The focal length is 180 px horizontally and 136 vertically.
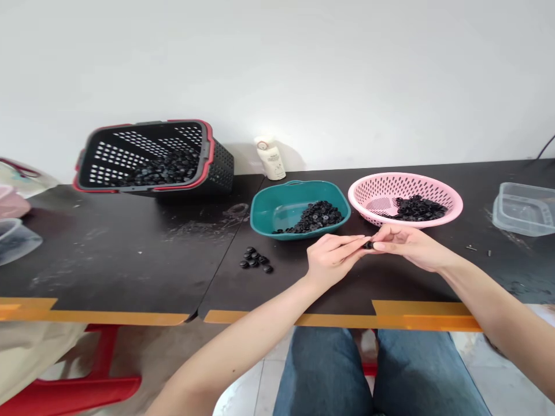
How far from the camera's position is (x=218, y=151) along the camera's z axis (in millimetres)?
566

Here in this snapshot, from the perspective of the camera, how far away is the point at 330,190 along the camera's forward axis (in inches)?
17.78

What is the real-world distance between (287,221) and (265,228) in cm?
6.9

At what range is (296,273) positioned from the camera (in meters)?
0.378

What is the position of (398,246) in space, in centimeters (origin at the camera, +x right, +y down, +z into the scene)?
(17.5, 7.5, 23.7)

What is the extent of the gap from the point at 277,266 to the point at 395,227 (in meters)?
0.262

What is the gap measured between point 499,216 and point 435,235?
15.2 cm

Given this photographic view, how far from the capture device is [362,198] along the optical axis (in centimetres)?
47.9

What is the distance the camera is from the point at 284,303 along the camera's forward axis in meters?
0.277

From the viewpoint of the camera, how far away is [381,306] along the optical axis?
274 mm

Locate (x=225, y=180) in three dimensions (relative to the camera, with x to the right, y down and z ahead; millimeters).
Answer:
(-154, -112, 609)

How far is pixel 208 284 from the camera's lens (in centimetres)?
39.5

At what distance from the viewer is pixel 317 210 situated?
1.542 feet

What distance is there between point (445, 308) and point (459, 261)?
0.405 feet

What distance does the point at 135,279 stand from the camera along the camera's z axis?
0.449 meters

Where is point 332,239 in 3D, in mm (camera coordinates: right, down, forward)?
(85, 66, 274)

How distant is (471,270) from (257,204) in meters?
0.421
